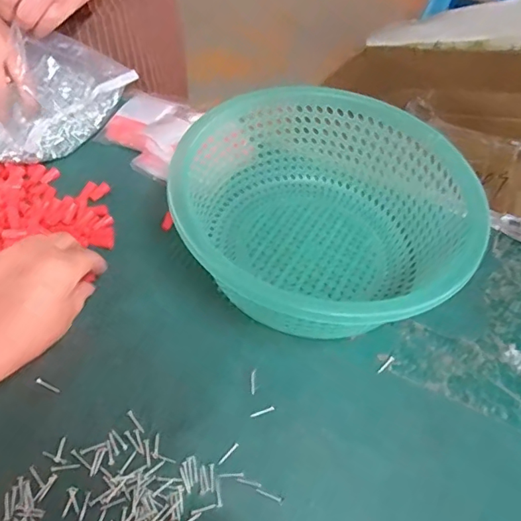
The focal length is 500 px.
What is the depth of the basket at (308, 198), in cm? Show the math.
Endpoints: (170, 212), (490, 212)
Real span ≈ 31.0 cm
Apparent span = 490 − 170 = 320 px
Depth = focal length × real span / apparent span = 500 × 31.0 / 320 = 48.4 cm
